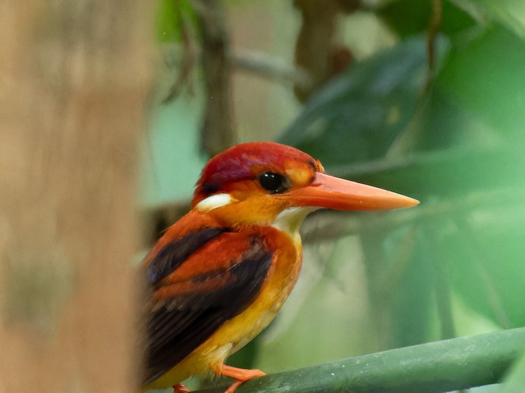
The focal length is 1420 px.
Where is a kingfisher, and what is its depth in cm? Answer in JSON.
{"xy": [236, 257], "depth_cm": 41.1}
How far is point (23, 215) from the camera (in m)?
0.268
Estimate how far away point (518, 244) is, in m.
0.496
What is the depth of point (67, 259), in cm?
26.7
